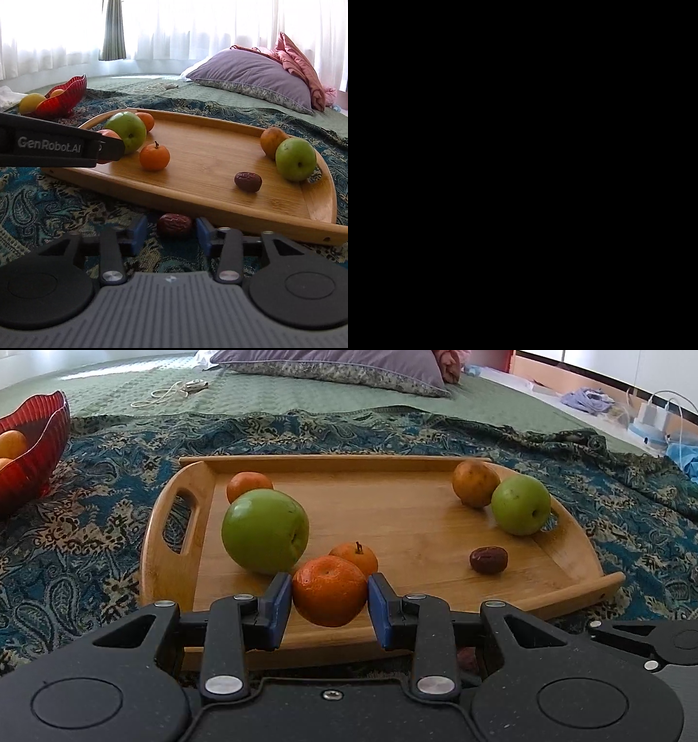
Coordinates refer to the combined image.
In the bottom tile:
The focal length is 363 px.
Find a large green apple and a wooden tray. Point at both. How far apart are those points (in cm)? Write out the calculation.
Large green apple: pixel (265, 529), depth ≈ 21.7 cm
Wooden tray: pixel (411, 508), depth ≈ 33.8 cm
Difference across the image ≈ 11.7 cm
Depth difference = 33.8 - 21.7 = 12.1 cm
Straight-line distance = sqrt(difference across the image^2 + depth difference^2) = sqrt(11.7^2 + 12.1^2) = 16.8 cm
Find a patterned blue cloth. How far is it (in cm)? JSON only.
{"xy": [68, 537], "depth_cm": 25.9}
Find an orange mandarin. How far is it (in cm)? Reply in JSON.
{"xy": [329, 591], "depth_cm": 13.7}
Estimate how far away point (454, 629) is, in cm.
9.3
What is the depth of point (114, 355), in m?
1.394
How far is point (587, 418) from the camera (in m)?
0.909
